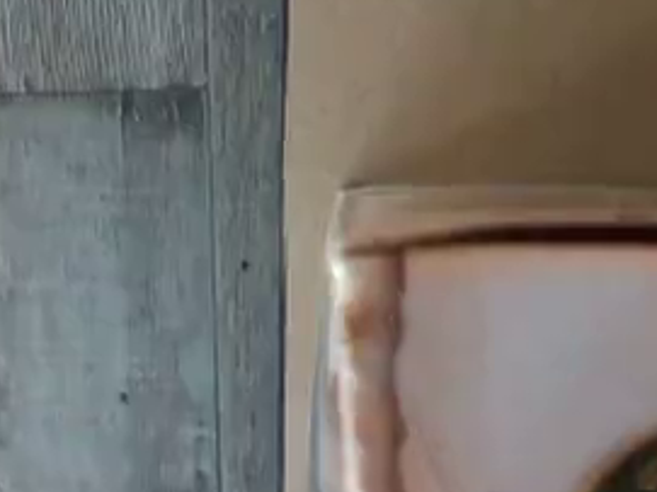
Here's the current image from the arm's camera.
Query: How far does the camera sit from the spot at (180, 149)? Measure in centimeters. Digits only.
Result: 38.0
Query: Next, the distance between the spot at (486, 81) and the spot at (180, 149). Measure in centimeters. Digits only.
Result: 10.9
Query: How far does the spot at (132, 246) lie from the point of view of this shot? Measure in centimeters. Digits only.
Result: 38.1
Query: Tell me the distance between the camera and the spot at (93, 267). Measure in centimeters. Digits only.
Result: 38.1
Query: Verify: the spot at (136, 8) has smaller depth from the camera than the spot at (486, 81).
Result: nope
Query: Could you estimate how far the spot at (95, 444) is from the camera? Measure in centimeters. Digits only.
Result: 38.3
